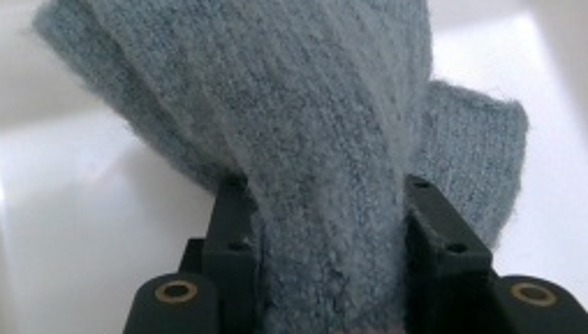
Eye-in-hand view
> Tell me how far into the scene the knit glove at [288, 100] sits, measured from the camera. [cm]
~9.2 cm
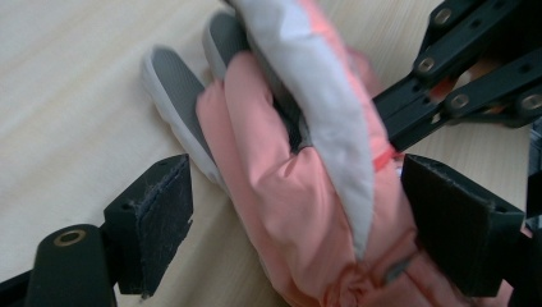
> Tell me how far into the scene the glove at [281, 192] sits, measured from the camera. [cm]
~8.6 cm
